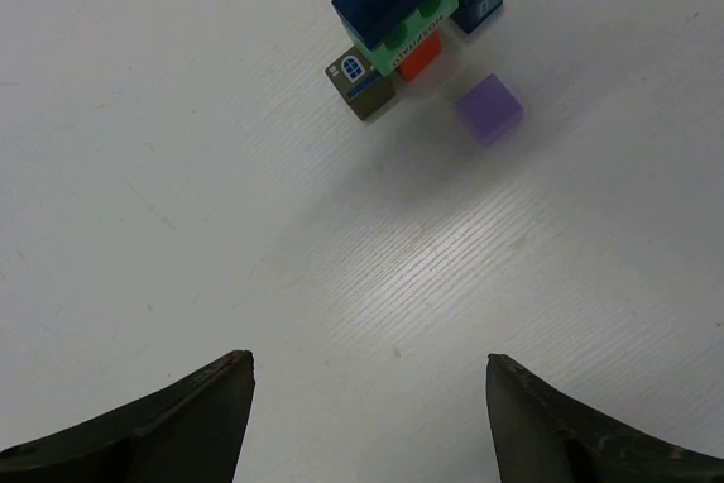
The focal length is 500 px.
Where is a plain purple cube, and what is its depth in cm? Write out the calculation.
Location: (489, 106)
Endpoints: (467, 129), (510, 93)
Size in the image = √((510 − 467)² + (129 − 93)²) = 56 px
Actual size ≈ 3.2 cm
Depth = focal length × actual size ÷ size in the image = 500 × 3.2 ÷ 56 = 28.6 cm
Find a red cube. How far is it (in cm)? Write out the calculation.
Location: (420, 57)
Endpoints: (401, 77), (440, 38)
Size in the image = √((440 − 401)² + (77 − 38)²) = 55 px
Actual size ≈ 3.3 cm
Depth = focal length × actual size ÷ size in the image = 500 × 3.3 ÷ 55 = 30.0 cm
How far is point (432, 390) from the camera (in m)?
0.32
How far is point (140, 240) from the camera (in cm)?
37.2
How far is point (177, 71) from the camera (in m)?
0.37
